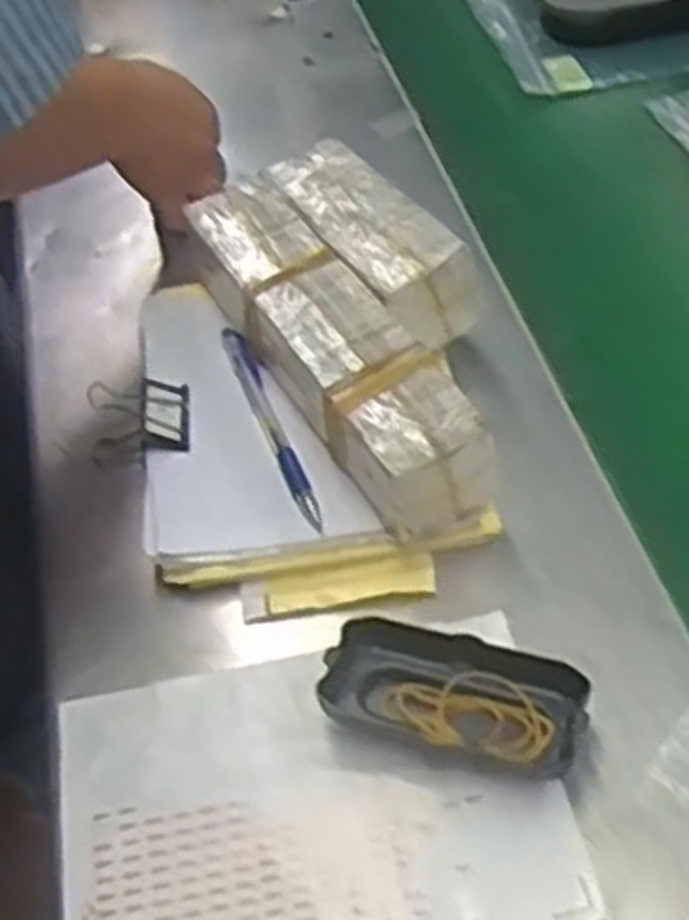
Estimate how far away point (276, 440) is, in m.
0.64
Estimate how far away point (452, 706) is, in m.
0.51
